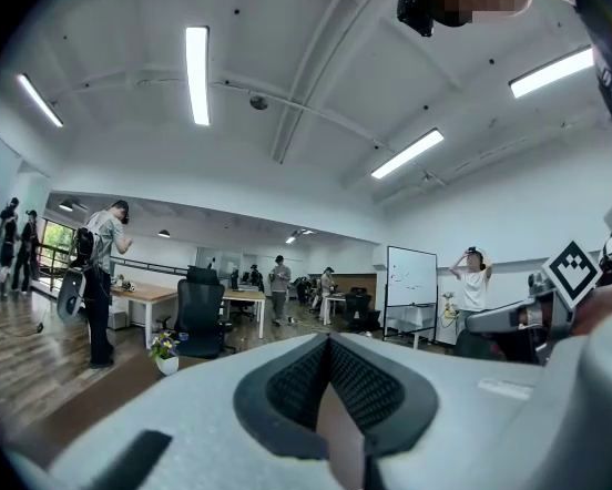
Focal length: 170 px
Tell me if the spot at pixel (417, 157) is farther away than the spot at pixel (354, 201).
a) Yes
b) No
b) No

Farther one, the spot at pixel (407, 328) or the spot at pixel (373, 140)?
a) the spot at pixel (407, 328)
b) the spot at pixel (373, 140)
a) the spot at pixel (407, 328)

State how much farther from the camera the spot at pixel (332, 192) is than the spot at pixel (461, 172).
a) 1.5 m
b) 2.8 m
a) 1.5 m

How far away from the viewer does the spot at pixel (254, 172) sit?
a) 3.0 m
b) 1.4 m
c) 6.4 m
a) 3.0 m

Estimate the real-world distance between the spot at pixel (417, 157) and the spot at pixel (332, 192).
a) 1.0 m
b) 1.8 m
c) 3.4 m
b) 1.8 m

Compute the norm of the vector from the spot at pixel (354, 201) to the spot at pixel (407, 328).
a) 2.9 m
b) 1.7 m
a) 2.9 m

